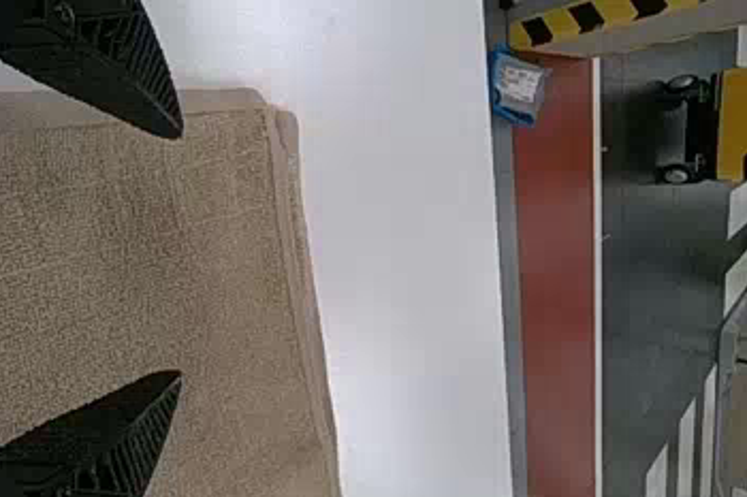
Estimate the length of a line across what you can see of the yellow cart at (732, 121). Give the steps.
True span: about 69.6 cm
Opposite edges: (730, 70), (736, 179)
Span in pixels = sqrt((736 - 730)^2 + (179 - 70)^2) = 109 px
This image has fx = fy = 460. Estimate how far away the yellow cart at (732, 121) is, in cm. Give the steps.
Distance from the camera = focal length * true span / span in pixels = 460 * 69.6 / 109 = 293.7 cm
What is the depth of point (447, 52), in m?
0.374
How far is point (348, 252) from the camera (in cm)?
32.7
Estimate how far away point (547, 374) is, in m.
2.425
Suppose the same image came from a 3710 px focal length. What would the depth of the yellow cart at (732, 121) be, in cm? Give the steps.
Distance from the camera = focal length * true span / span in pixels = 3710 * 69.6 / 109 = 2369.0 cm
